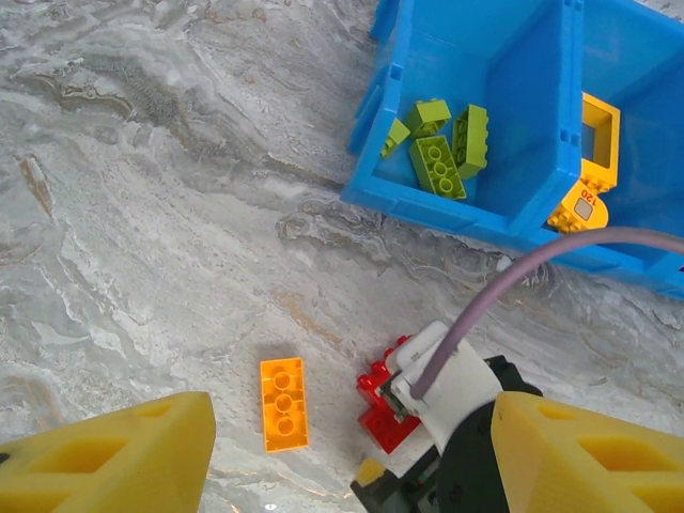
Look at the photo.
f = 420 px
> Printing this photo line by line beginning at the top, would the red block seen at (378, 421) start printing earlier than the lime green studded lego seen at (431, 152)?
no
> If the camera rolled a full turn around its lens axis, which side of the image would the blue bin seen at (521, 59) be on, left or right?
right
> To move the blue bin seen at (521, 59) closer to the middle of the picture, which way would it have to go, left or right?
left
